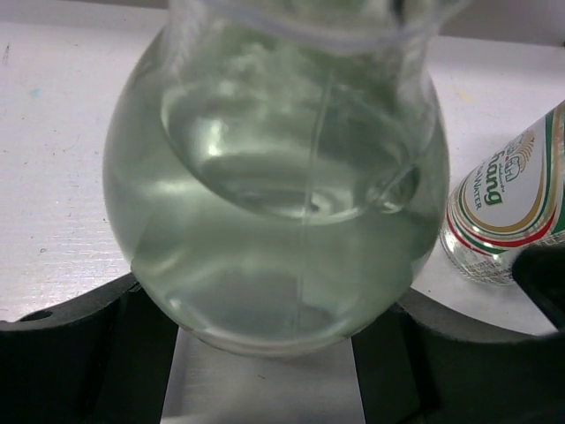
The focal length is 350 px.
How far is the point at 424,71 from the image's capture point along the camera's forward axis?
0.241 m

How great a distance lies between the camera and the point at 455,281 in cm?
18.3

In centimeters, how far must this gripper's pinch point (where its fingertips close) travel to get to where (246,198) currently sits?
5.1

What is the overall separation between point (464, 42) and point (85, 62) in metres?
0.263

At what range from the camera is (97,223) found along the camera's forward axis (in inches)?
6.49

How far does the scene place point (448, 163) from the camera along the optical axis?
213 millimetres

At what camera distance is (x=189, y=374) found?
14.6cm

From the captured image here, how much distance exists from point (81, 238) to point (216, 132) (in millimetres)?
92

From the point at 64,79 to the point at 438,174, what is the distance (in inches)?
8.98

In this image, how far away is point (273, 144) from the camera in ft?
0.685

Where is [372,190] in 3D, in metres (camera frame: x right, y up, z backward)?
(0.054, 0.014, -0.204)

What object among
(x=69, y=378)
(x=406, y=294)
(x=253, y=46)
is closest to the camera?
(x=69, y=378)

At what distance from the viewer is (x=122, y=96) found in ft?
0.645

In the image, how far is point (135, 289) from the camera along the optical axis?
95 mm

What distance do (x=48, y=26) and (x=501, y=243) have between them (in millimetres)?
271

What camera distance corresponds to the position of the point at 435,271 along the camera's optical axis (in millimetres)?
183

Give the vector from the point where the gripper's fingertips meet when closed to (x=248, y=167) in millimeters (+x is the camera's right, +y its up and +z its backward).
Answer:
(-13, 45, -52)

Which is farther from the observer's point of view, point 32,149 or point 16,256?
point 32,149

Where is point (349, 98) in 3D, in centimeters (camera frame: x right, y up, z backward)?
(4.4, 7.6, -22.5)

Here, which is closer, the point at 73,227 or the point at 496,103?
the point at 73,227

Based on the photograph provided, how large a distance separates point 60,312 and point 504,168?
0.532ft

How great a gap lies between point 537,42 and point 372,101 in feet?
0.534

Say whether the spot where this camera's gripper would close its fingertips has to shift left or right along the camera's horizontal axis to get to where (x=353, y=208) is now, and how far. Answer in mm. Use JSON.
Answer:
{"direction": "right", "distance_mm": 47}

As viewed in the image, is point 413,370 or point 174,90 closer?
point 413,370

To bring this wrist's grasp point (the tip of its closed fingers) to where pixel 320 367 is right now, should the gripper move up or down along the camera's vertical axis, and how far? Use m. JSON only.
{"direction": "down", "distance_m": 0.051}

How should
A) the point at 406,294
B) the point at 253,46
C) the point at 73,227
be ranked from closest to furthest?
the point at 406,294, the point at 73,227, the point at 253,46

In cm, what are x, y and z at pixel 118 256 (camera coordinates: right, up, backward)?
(-7.6, -2.0, -16.1)
